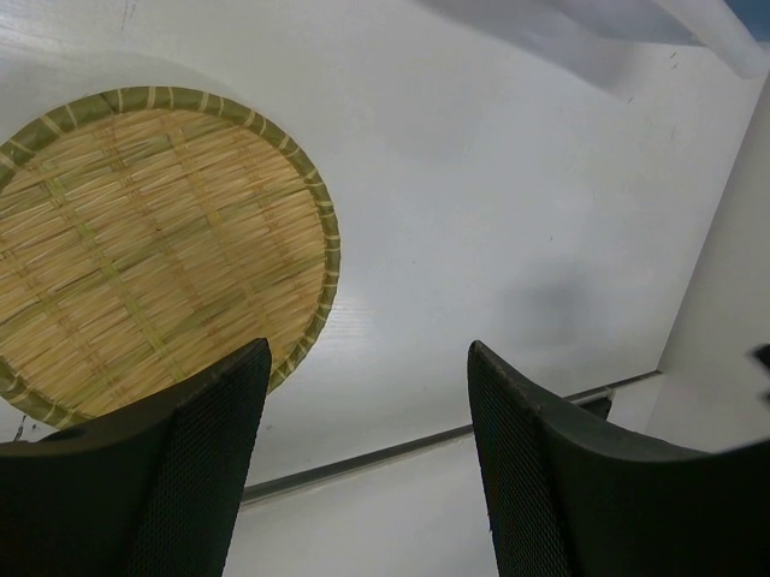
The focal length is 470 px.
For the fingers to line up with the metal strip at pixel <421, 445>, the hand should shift 4 cm right.
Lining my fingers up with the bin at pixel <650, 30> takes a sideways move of 19 cm right.
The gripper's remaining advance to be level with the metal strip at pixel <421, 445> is 9 cm.
